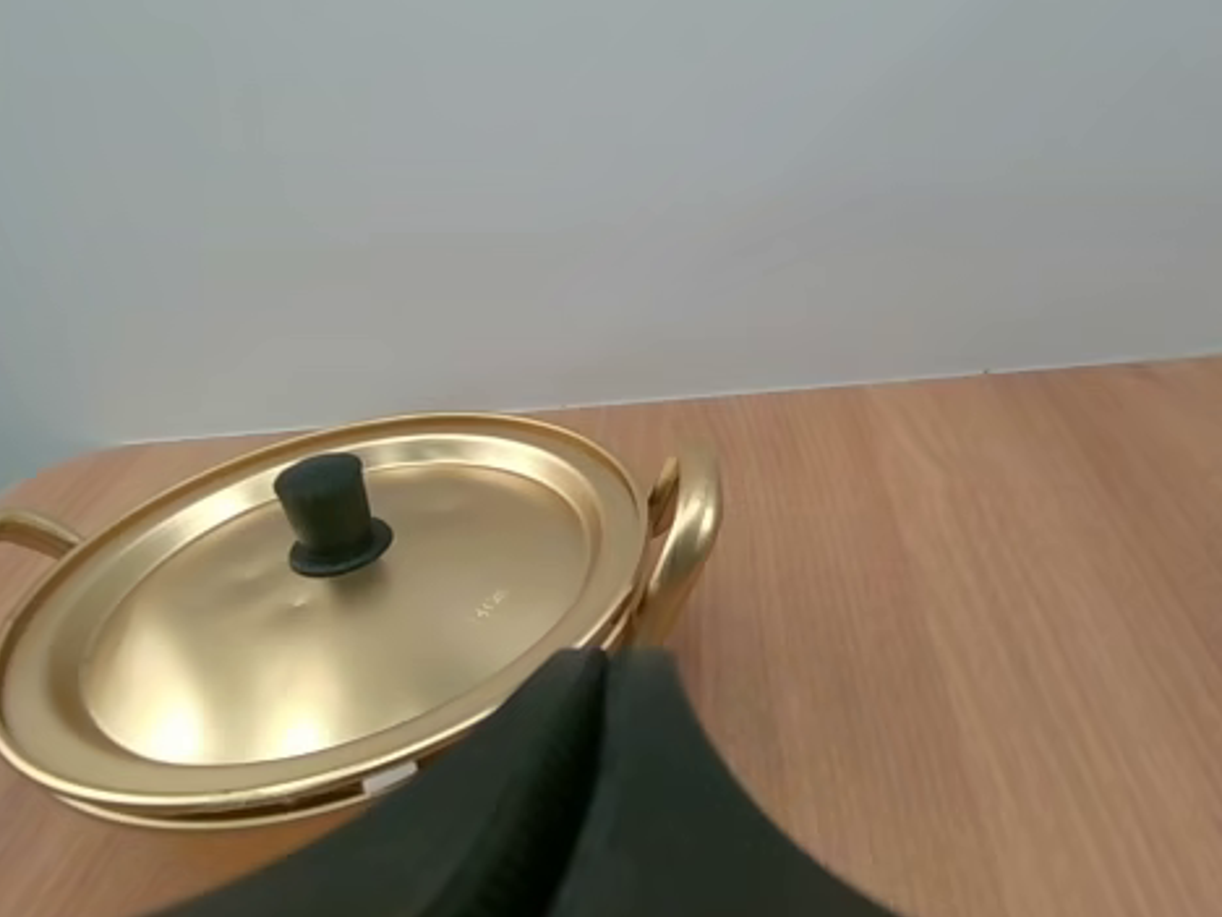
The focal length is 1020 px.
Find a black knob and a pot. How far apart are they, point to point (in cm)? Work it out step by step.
Black knob: at (335, 515), depth ≈ 25.7 cm
Pot: at (22, 711), depth ≈ 22.8 cm
Difference across the image ≈ 7.4 cm
Depth difference = 25.7 − 22.8 = 2.9 cm
Total distance = √(difference across the image² + depth difference²) = √(7.4² + 2.9²) = 7.9 cm
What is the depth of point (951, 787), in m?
0.28
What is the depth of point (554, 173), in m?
0.45
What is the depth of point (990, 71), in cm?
42.8
